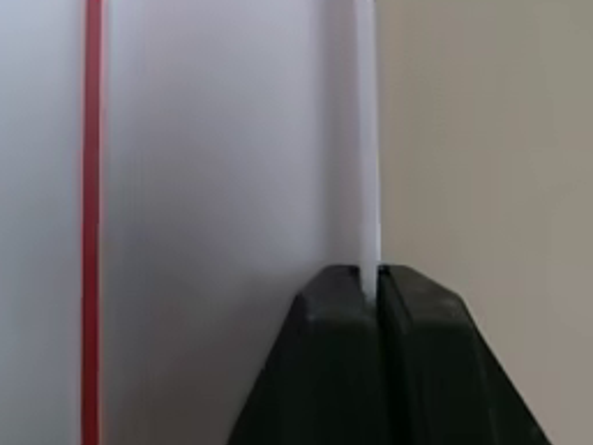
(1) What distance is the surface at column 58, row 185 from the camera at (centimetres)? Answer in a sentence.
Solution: Its depth is about 12.7 centimetres.
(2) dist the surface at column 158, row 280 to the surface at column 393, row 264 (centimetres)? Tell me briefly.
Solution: Estimated: 3.2 centimetres.
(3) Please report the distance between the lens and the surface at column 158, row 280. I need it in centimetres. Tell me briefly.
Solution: 12.5 centimetres or so.
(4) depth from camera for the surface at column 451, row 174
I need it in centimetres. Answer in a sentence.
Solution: I'd say 12.7 centimetres.
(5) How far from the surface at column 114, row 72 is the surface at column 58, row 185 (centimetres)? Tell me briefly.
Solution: Roughly 1.8 centimetres.
